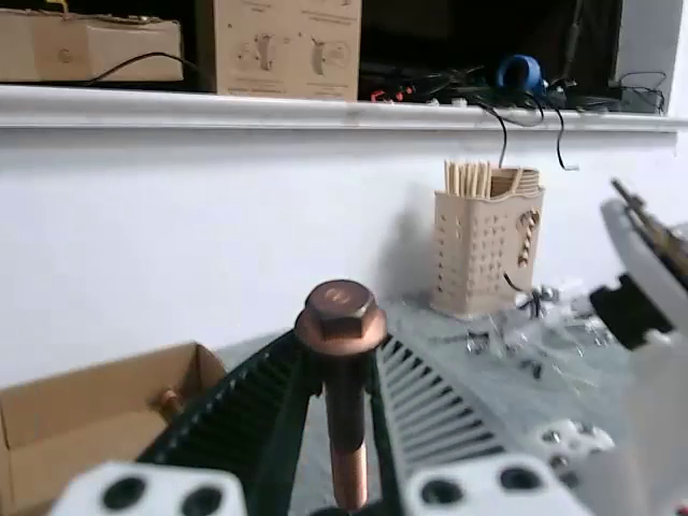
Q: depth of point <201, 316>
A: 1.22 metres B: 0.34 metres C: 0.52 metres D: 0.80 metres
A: C
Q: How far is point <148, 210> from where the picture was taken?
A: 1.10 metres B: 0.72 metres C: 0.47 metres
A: C
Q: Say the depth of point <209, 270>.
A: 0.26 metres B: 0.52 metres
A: B
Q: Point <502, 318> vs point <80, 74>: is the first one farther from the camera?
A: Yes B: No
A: A
